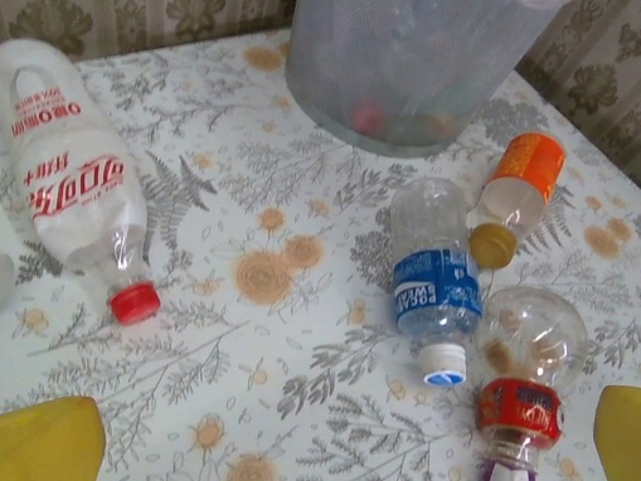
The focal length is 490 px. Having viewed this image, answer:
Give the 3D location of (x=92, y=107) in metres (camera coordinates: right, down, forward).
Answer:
(-0.170, -0.099, 0.368)

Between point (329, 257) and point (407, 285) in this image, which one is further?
point (329, 257)

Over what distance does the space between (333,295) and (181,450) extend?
15.3 cm

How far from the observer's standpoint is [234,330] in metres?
0.348

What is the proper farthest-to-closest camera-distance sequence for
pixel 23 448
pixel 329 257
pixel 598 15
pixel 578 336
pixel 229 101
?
pixel 598 15, pixel 229 101, pixel 329 257, pixel 578 336, pixel 23 448

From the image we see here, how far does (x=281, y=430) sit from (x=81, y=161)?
22.4 cm

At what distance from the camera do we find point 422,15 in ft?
1.184

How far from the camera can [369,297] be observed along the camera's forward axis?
39.4 cm

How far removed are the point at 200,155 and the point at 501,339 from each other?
28.8 centimetres

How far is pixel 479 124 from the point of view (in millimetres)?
568

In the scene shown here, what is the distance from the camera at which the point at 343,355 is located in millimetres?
359

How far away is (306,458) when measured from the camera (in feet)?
1.025

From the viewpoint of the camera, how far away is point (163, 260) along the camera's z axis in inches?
14.33

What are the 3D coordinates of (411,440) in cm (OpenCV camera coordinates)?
(6.3, 13.8, 33.7)

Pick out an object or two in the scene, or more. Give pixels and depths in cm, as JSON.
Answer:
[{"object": "orange-labelled bottle", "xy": [519, 194], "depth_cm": 44.1}, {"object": "bin", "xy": [432, 47], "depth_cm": 38.1}, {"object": "blue-labelled bottle", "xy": [435, 281], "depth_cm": 34.5}, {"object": "white bottle", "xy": [67, 180], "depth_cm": 33.2}, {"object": "red-labelled bottle", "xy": [519, 369], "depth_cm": 34.9}]

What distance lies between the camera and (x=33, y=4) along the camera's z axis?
1.350ft

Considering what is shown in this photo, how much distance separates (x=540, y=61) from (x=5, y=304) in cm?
71.1

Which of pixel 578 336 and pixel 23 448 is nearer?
pixel 23 448
